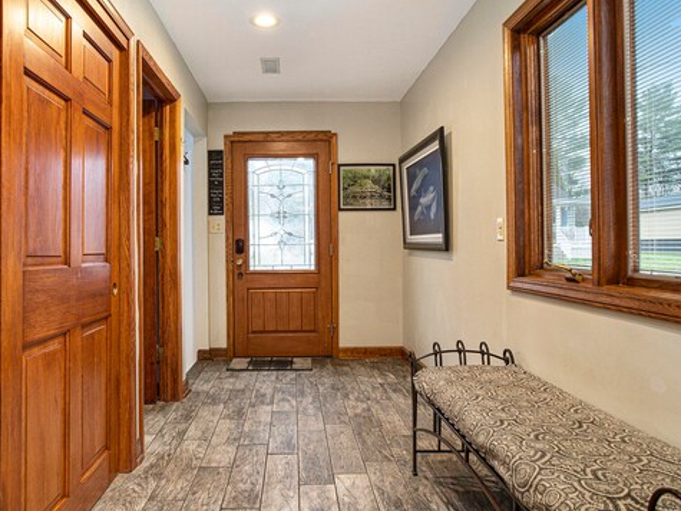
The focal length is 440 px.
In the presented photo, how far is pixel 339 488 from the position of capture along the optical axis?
2.00 meters

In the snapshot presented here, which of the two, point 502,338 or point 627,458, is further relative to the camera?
point 502,338

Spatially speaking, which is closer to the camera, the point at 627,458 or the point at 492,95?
the point at 627,458

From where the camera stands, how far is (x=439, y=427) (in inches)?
89.3

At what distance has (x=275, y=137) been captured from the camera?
4143mm

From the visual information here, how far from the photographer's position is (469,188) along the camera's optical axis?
9.06 ft

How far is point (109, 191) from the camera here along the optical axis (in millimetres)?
1900

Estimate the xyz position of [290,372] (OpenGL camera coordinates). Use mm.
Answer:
(-443, -998, -3778)

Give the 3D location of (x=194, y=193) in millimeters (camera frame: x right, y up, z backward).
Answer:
(-1393, 592, -4046)

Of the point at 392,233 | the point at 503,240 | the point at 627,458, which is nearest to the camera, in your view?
the point at 627,458

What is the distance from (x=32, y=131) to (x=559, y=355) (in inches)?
83.9

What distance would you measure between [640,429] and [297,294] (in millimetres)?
3057

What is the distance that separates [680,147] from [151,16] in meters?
2.54

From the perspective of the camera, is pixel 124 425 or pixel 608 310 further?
pixel 124 425

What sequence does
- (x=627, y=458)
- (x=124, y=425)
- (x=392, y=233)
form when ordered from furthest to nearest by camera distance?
(x=392, y=233) → (x=124, y=425) → (x=627, y=458)

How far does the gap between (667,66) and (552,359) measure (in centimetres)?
115

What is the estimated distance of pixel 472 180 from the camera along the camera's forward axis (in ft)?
8.91

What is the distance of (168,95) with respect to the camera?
9.23ft

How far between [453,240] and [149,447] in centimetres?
224

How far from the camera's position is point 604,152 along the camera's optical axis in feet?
5.53

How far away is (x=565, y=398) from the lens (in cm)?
176

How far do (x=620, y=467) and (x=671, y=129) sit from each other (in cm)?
104

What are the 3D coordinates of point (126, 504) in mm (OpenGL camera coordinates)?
(-903, -1047, -1800)
